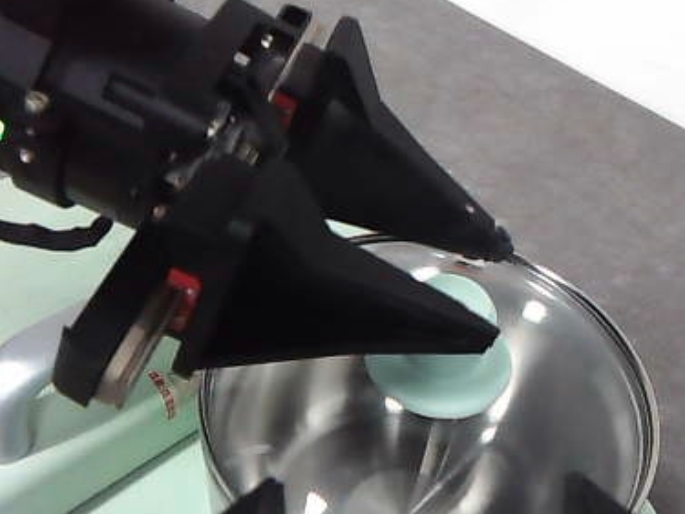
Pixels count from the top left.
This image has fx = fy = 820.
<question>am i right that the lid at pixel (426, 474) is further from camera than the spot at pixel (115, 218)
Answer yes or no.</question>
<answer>Yes</answer>
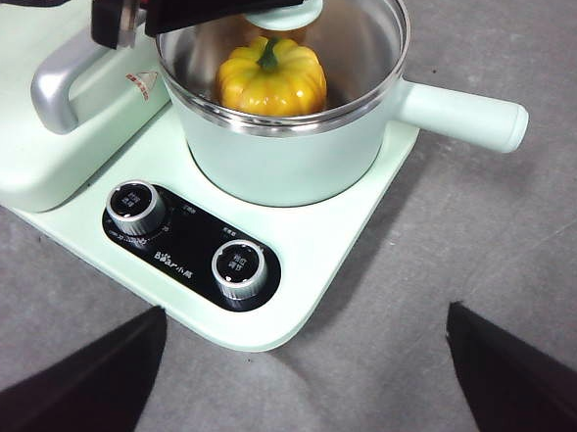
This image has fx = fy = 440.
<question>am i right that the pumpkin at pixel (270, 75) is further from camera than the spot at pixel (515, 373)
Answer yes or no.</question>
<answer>Yes</answer>
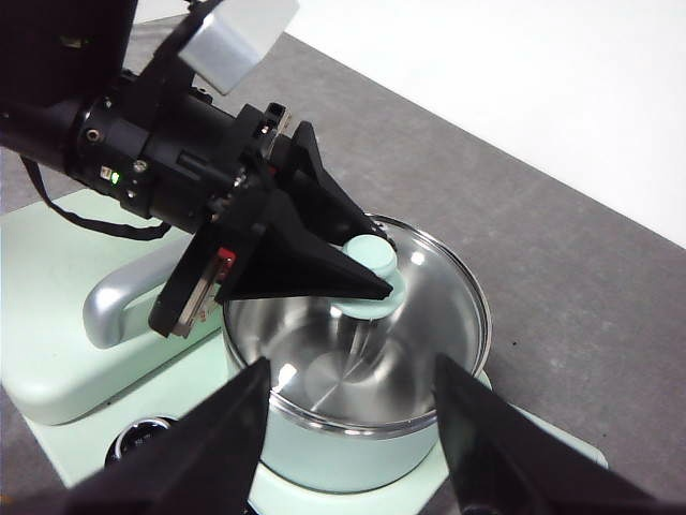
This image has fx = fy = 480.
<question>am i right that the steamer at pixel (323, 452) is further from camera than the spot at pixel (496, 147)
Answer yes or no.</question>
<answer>No</answer>
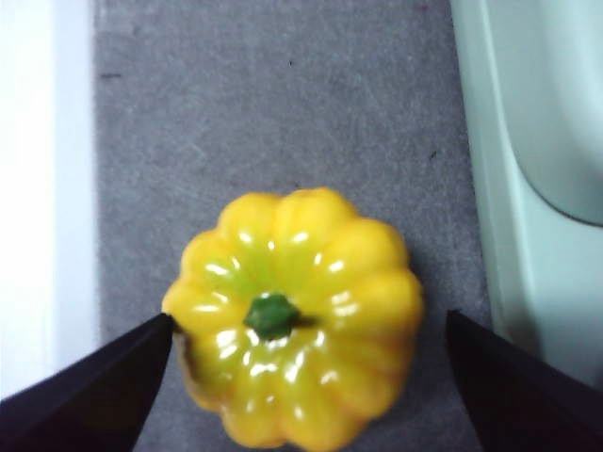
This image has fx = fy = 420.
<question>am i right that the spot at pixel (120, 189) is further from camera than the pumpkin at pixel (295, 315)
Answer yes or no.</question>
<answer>Yes</answer>
